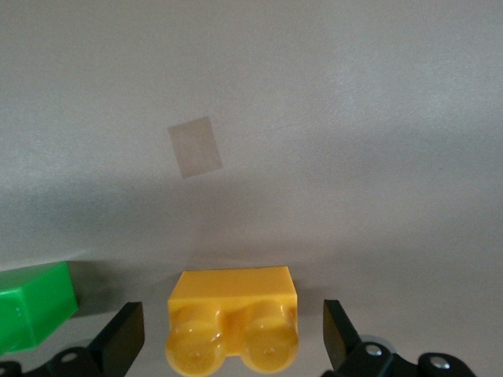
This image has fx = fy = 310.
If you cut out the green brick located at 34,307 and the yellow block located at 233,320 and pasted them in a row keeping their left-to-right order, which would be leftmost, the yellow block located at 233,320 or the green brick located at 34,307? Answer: The green brick
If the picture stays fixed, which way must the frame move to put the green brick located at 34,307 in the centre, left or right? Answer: Left
